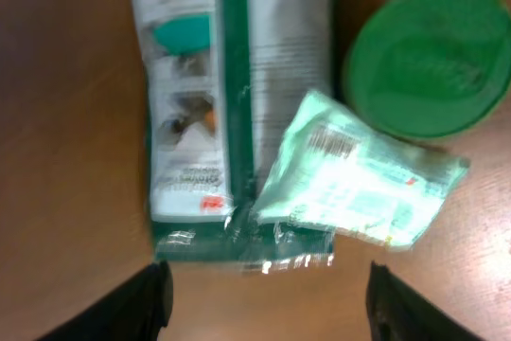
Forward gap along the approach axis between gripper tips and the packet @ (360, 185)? 88 mm
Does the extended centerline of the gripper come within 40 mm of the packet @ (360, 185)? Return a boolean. False
